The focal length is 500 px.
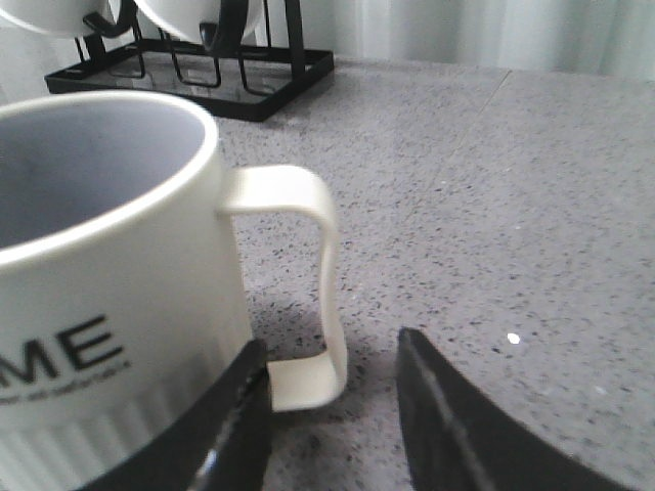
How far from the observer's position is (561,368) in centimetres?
16.4

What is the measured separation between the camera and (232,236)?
0.104m

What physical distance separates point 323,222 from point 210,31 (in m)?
0.257

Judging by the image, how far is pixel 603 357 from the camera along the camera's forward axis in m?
0.166

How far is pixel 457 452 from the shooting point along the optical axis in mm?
77

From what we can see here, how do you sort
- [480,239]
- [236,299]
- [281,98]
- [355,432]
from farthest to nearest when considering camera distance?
1. [281,98]
2. [480,239]
3. [355,432]
4. [236,299]

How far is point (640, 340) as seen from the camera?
0.171m

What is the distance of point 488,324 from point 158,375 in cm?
12.6

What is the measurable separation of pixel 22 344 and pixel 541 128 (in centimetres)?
30.9

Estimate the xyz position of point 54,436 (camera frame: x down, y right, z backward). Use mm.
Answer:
(36, -50, -91)

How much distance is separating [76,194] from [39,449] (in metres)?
0.062

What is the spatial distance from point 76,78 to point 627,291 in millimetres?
485

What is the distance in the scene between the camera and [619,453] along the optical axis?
139 mm

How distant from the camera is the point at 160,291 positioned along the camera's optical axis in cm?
8.7

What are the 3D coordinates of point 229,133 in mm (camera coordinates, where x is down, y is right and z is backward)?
(-73, -74, -363)

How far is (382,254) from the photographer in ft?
0.736

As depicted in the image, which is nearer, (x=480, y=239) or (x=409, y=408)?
(x=409, y=408)

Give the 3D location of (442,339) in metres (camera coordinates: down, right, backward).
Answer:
(0.037, 0.040, -0.179)

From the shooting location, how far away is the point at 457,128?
12.95 inches

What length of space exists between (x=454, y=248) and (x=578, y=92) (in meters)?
0.213

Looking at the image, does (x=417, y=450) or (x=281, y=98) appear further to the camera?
(x=281, y=98)

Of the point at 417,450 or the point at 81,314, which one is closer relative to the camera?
the point at 81,314

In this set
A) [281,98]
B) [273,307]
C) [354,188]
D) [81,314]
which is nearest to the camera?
[81,314]
